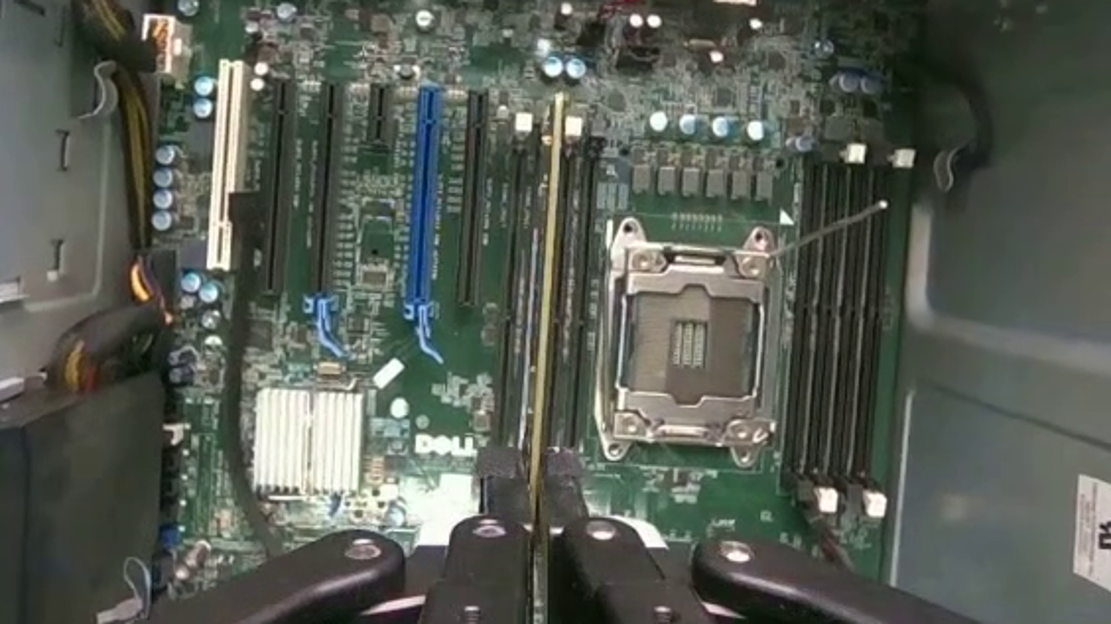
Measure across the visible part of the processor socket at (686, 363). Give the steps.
Actual span ≈ 8.4 cm
Endpoints: (682, 444), (694, 247)
Span in the image = √((694 - 682)² + (444 - 247)²) = 197 px
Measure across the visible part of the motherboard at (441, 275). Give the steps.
Actual span ≈ 30.7 cm
Endpoints: (180, 280), (901, 267)
Span in the image = √((901 - 180)² + (280 - 267)²) = 721 px
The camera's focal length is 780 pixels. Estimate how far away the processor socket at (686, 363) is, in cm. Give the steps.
Distance from the camera = focal length × actual span / span in the image = 780 × 8.4 / 197 = 33.3 cm
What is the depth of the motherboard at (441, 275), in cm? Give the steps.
Distance from the camera = focal length × actual span / span in the image = 780 × 30.7 / 721 = 33.2 cm
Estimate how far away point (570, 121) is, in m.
0.313
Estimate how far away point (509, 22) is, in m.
0.332
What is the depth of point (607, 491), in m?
0.332
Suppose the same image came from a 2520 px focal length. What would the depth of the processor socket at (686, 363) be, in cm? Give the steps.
Distance from the camera = focal length × actual span / span in the image = 2520 × 8.4 / 197 = 107.5 cm
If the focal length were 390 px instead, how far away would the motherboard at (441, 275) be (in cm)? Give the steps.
Distance from the camera = focal length × actual span / span in the image = 390 × 30.7 / 721 = 16.6 cm
